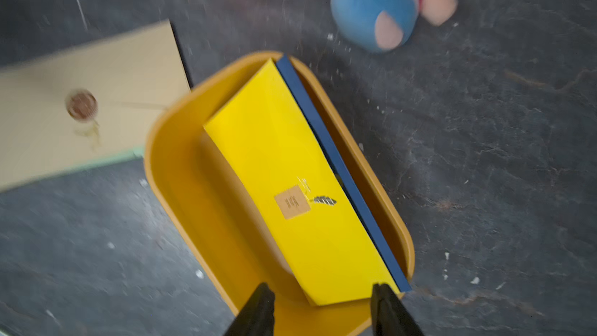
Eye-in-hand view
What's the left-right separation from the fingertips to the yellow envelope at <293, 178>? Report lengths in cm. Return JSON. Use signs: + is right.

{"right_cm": -3.2}

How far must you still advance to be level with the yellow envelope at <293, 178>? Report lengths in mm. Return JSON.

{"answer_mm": 126}

